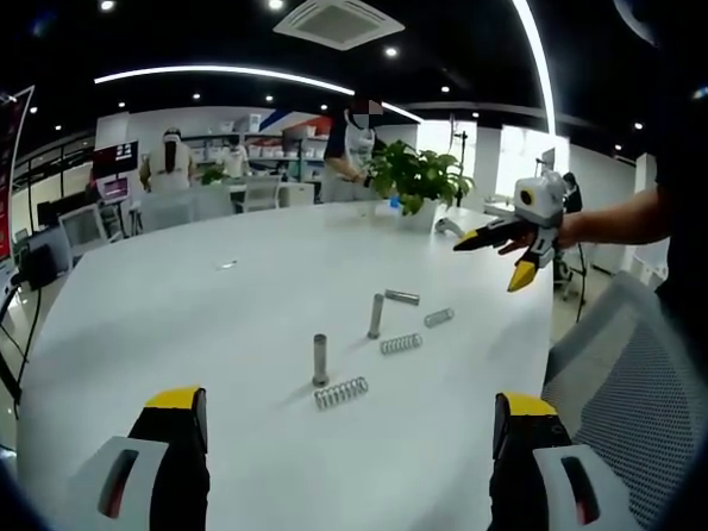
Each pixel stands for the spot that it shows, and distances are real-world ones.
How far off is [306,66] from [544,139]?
4.79m

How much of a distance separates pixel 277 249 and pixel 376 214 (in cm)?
67.6

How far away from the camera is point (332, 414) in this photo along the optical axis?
0.19m

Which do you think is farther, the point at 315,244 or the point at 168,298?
the point at 315,244

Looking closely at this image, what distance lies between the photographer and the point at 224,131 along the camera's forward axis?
12.872 ft

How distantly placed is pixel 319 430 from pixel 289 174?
4474mm

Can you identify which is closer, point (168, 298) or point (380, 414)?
point (380, 414)

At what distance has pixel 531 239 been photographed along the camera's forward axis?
1.116ft

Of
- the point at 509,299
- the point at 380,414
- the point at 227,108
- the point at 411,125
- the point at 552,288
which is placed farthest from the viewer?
the point at 411,125

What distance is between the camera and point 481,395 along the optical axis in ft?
0.69

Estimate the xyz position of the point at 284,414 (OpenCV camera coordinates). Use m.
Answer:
(-0.061, 0.129, 0.185)

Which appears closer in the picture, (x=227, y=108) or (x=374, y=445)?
(x=374, y=445)

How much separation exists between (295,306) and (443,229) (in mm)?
750

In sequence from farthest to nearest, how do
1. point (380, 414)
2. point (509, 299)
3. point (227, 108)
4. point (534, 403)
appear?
1. point (227, 108)
2. point (509, 299)
3. point (380, 414)
4. point (534, 403)

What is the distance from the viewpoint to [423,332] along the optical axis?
12.50 inches

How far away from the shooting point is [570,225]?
27.9 centimetres

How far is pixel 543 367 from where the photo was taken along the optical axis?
0.24 m

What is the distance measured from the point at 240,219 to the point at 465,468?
41.44 inches

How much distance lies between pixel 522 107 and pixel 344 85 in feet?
11.94

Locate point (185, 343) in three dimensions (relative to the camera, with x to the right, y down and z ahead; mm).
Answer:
(-211, 94, 252)

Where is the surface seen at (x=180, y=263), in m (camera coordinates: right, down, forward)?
(-0.408, -0.009, 0.491)

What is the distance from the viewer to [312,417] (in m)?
0.19

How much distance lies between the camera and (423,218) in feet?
2.92
